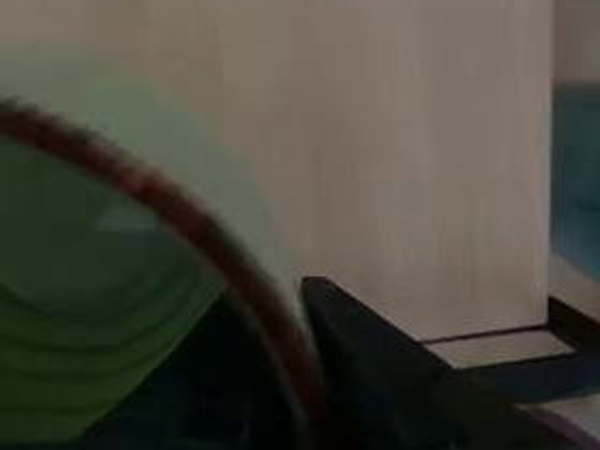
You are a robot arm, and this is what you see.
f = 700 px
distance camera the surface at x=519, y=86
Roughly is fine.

Approximately 18 cm.

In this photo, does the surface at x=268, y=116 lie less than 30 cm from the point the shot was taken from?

Yes

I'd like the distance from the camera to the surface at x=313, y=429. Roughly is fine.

I'd estimate 8 cm.

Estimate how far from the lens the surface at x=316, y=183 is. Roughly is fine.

It's about 17 cm away.

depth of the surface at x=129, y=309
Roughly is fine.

16 cm from the camera.

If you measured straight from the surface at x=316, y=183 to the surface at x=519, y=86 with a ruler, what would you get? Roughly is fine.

~6 cm

